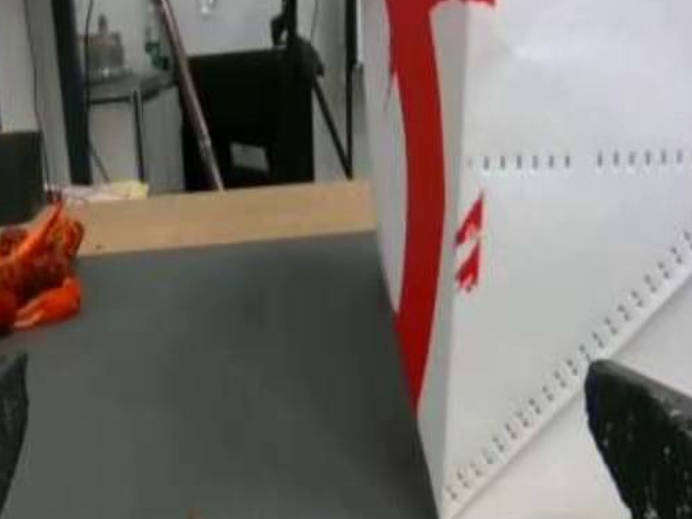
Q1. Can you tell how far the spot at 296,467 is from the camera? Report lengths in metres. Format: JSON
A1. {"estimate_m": 0.276}

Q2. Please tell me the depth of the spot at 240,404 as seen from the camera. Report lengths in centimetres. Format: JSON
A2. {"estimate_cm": 32.8}

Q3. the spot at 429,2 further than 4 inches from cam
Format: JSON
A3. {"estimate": true}

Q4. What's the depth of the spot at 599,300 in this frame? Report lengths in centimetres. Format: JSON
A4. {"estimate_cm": 20.6}

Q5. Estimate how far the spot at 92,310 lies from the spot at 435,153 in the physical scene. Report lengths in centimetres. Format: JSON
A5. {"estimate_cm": 31.2}

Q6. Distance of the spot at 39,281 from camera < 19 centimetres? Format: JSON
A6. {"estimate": false}

